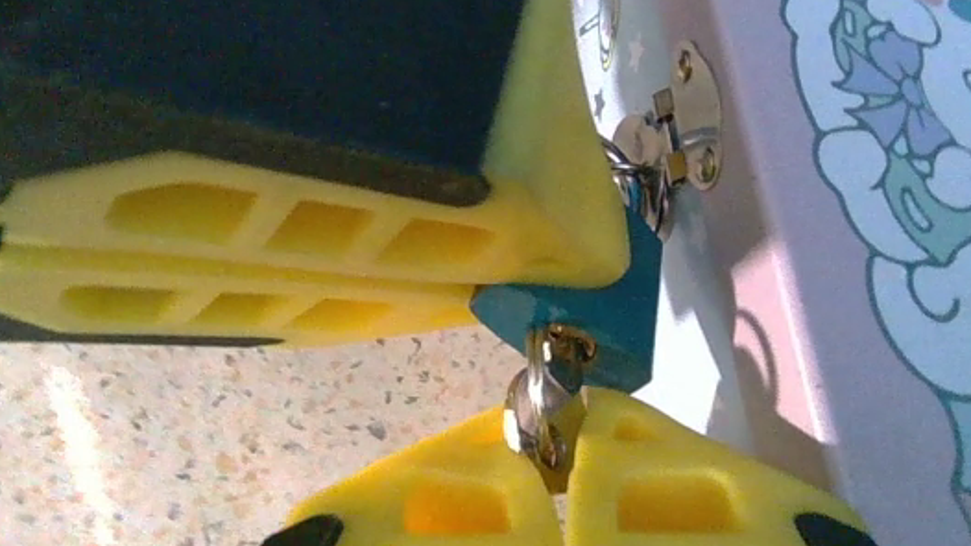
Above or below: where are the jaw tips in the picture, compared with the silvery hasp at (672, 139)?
below
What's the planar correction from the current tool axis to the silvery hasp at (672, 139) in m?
0.017m right; 0.026m up
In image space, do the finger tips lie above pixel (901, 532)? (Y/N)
Y
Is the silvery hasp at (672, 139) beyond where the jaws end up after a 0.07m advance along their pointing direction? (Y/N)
N
